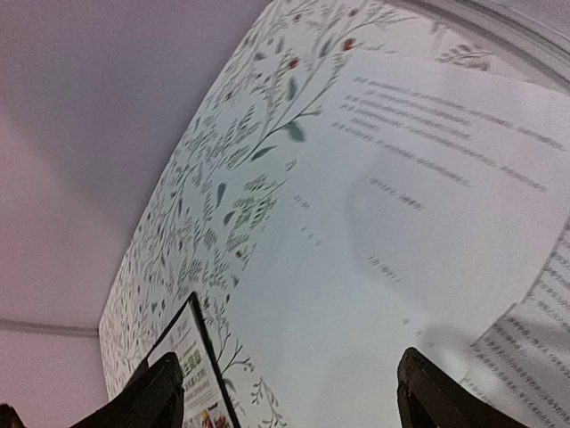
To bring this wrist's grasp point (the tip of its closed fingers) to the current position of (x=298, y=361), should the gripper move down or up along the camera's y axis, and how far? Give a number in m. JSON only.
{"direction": "down", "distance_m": 0.067}

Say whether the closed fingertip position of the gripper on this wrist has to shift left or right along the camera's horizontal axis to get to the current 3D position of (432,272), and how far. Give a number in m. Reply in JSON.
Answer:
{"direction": "right", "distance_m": 0.086}

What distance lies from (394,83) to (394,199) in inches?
3.56

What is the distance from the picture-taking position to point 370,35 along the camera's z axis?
0.230 metres

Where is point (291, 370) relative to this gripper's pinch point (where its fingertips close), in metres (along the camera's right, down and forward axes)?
(0.003, 0.077, 0.135)

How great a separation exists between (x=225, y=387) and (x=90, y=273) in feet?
1.899

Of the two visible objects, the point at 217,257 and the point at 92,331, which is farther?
the point at 92,331

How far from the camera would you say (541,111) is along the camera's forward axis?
125 mm

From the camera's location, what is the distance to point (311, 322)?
0.225m

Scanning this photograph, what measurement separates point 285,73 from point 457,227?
242mm

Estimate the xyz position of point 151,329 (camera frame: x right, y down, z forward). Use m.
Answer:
(-0.232, 0.201, 0.462)

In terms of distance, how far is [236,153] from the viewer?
1.146 ft

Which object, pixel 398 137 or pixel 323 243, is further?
pixel 323 243

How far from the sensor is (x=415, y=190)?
183 mm

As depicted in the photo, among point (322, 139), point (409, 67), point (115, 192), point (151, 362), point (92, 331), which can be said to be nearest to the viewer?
point (409, 67)

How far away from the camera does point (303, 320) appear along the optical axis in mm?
231

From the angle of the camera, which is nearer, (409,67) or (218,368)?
(409,67)

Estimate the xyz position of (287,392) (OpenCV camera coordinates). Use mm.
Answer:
(1, 152, 227)

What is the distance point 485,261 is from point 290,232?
15.9 centimetres

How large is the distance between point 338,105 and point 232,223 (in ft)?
0.546

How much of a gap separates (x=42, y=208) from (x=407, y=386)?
661 mm

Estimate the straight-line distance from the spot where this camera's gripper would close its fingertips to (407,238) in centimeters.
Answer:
12.1

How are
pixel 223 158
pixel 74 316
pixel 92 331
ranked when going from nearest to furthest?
1. pixel 223 158
2. pixel 74 316
3. pixel 92 331

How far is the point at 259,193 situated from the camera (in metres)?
0.301

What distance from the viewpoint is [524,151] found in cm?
13.2

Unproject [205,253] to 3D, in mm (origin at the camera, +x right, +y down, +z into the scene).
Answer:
(-99, 50, 361)

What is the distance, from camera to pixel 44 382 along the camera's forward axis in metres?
0.621
